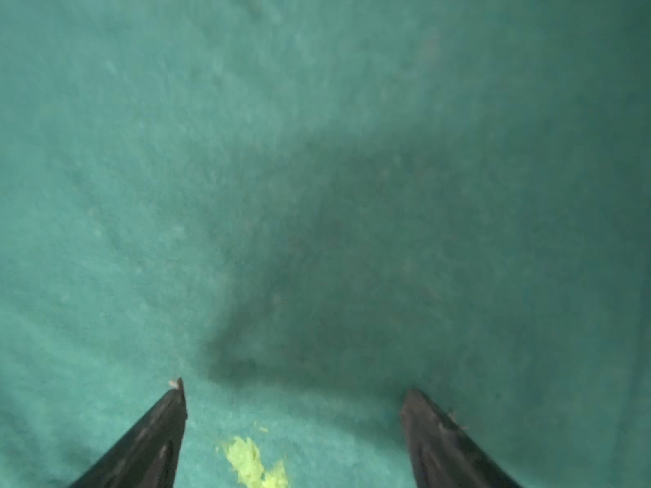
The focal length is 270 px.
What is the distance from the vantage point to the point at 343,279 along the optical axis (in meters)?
0.093

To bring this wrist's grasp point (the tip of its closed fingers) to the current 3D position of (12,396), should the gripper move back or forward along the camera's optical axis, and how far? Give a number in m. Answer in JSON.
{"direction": "forward", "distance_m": 0.018}

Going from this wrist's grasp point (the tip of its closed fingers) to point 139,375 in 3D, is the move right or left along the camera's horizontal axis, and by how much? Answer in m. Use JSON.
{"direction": "left", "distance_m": 0.064}

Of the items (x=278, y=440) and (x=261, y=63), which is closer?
(x=261, y=63)

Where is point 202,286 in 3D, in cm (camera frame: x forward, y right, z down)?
(9.6, -4.6, 1.5)

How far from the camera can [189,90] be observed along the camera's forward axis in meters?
0.086

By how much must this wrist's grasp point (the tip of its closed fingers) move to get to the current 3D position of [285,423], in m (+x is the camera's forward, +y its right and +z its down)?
(0.010, -0.002, 0.013)

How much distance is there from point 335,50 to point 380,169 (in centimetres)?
3.5

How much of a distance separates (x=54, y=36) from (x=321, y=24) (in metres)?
0.094

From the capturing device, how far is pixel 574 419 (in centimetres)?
9.5

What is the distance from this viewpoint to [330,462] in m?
0.104

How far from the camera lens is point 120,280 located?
0.098m

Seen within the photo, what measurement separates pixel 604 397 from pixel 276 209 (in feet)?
0.370

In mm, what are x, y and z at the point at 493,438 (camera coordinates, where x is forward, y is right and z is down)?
(98, 54, 60)

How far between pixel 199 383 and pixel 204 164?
0.259ft

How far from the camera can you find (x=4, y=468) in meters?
0.119

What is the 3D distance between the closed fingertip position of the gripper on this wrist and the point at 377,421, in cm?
3.3

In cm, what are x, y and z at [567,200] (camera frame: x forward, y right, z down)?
(8.5, 6.6, -1.1)

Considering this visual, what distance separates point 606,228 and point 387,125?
65 mm

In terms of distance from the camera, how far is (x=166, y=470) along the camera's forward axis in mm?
76

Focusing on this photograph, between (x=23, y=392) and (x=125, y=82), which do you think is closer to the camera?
(x=125, y=82)

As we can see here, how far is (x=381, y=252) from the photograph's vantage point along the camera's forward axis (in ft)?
0.297

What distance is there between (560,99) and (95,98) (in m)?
0.144

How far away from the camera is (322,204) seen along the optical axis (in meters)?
0.089
